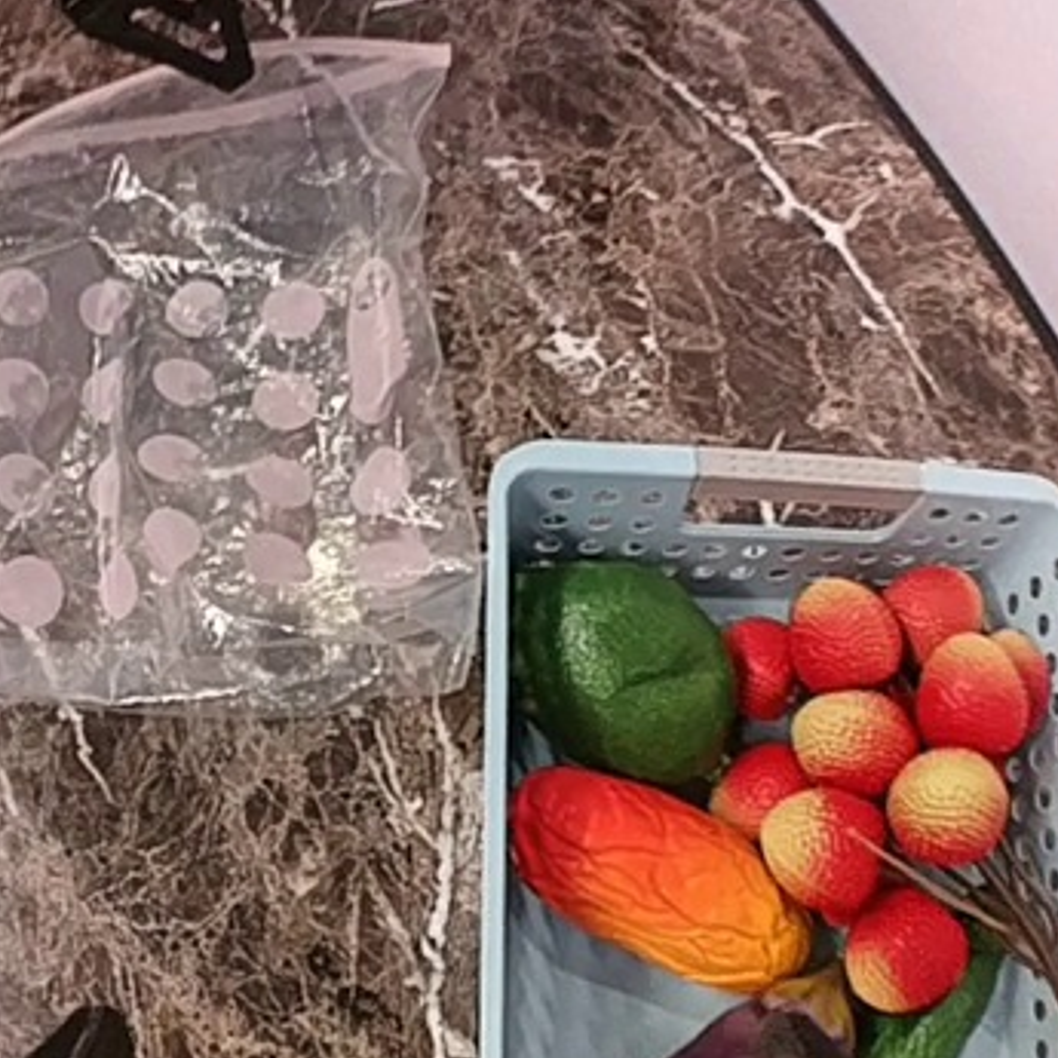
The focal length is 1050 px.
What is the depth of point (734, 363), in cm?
44.1
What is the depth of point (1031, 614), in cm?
33.7
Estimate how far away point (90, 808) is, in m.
0.343
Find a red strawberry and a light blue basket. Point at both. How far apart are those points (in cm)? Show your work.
Red strawberry: at (755, 642), depth ≈ 33.9 cm
Light blue basket: at (578, 1016), depth ≈ 31.7 cm
Difference across the image ≈ 13.6 cm
Depth difference = 33.9 − 31.7 = 2.2 cm
Distance = √(difference across the image² + depth difference²) = √(13.6² + 2.2²) = 13.8 cm
